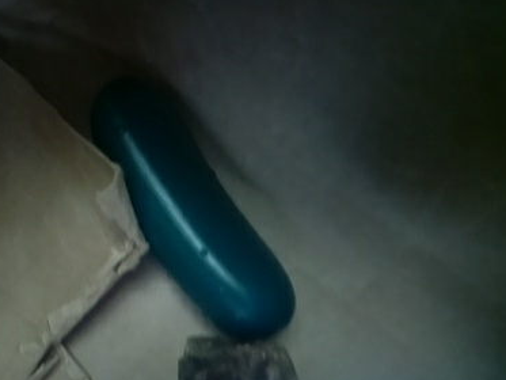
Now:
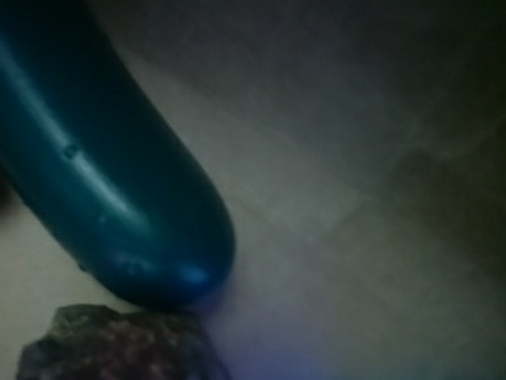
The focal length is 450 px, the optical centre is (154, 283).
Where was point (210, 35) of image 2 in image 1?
[285, 169]
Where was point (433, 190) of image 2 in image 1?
[426, 268]
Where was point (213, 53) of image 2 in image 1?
[286, 180]
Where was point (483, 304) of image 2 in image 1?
[461, 341]
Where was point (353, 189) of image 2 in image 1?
[374, 266]
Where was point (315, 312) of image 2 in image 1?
[350, 344]
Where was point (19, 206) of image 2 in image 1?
[159, 272]
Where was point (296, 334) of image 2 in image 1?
[338, 358]
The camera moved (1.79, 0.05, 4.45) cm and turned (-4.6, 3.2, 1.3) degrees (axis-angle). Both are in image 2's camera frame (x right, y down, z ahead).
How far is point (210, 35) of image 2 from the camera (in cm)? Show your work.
Match in image 1: (285, 169)
Lens distortion: too large to triangulate
Depth by eye: about 7.2 cm
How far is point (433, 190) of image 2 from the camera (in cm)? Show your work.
Match in image 1: (426, 268)
Lens distortion: too large to triangulate
Depth by eye: about 7.1 cm
